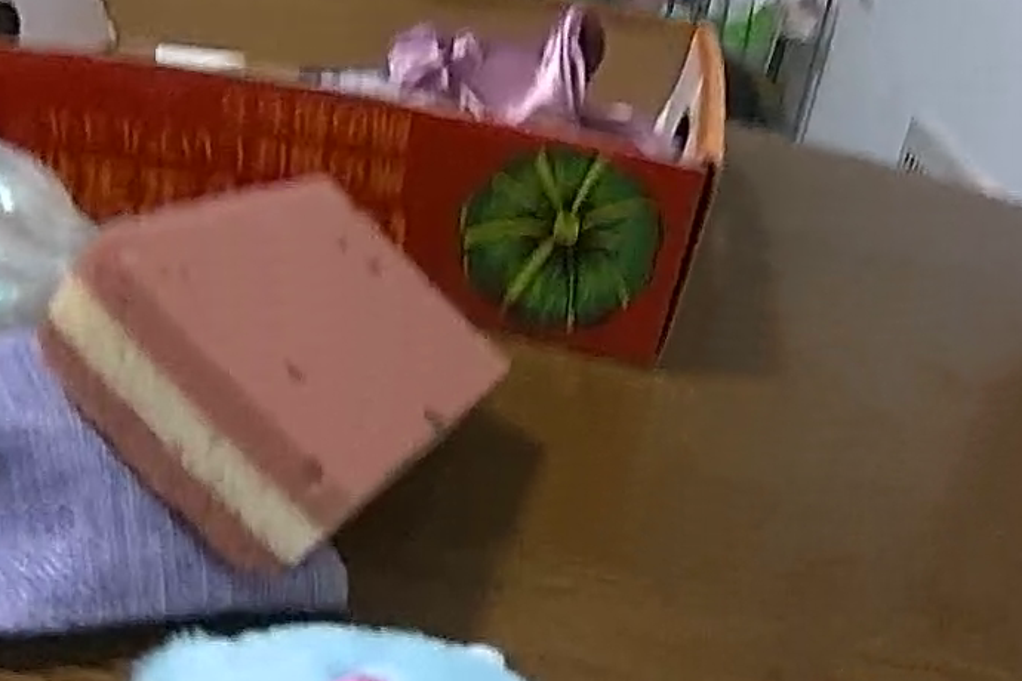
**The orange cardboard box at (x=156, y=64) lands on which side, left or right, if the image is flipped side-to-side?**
Right.

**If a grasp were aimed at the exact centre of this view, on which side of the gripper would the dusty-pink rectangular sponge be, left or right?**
Left.

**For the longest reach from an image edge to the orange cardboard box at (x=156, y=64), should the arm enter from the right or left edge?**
Right.

